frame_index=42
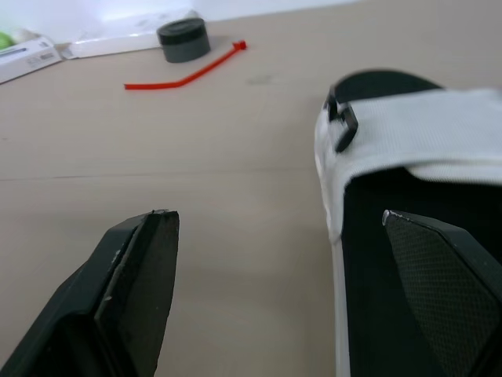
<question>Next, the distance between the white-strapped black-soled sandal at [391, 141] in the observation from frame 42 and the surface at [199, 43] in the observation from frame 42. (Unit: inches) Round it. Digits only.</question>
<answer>13</answer>
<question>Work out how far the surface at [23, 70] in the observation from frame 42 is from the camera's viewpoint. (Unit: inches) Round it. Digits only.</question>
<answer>20</answer>
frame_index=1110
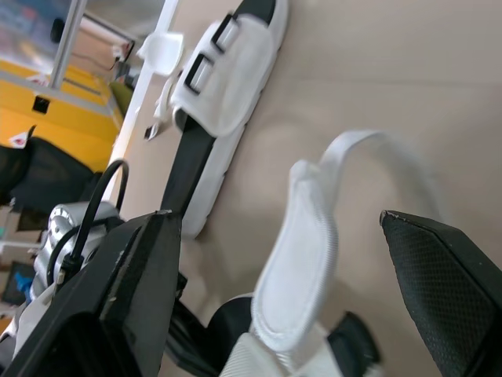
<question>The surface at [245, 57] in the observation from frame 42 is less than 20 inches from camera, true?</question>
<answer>Yep</answer>
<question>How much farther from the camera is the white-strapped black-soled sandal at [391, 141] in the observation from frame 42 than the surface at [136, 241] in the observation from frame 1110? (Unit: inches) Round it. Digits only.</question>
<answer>3</answer>
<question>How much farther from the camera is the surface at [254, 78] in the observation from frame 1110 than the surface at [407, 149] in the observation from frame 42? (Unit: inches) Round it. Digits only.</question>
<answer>5</answer>
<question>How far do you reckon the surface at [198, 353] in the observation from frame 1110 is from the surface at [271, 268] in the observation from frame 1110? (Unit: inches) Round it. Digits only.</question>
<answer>5</answer>
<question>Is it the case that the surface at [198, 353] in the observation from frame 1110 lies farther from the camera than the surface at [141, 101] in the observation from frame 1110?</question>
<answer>Nope</answer>
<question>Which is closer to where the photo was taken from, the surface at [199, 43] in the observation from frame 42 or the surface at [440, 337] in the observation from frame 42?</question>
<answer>surface at [440, 337] in the observation from frame 42</answer>
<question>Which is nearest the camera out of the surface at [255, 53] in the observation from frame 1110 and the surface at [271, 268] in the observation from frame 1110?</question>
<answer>surface at [271, 268] in the observation from frame 1110</answer>
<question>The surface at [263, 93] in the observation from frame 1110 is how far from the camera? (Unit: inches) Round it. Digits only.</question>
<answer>12</answer>
